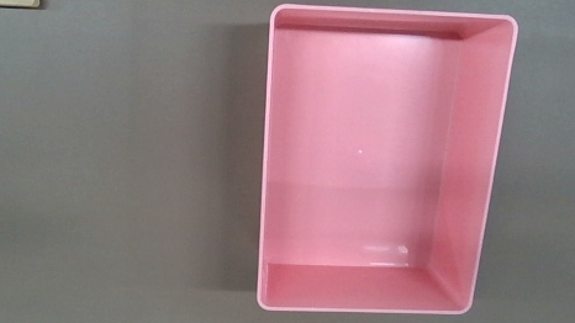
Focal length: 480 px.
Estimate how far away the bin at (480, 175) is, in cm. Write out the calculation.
True size ≈ 25.6 cm
Edge pixels: (263, 156), (493, 167)
Apparent size = √((493 - 263)² + (167 - 156)²) = 230 px
Depth = focal length × true size / apparent size = 480 × 25.6 / 230 = 53.4 cm
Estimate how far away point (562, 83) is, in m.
0.574
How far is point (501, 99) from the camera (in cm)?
47.6
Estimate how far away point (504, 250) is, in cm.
62.5
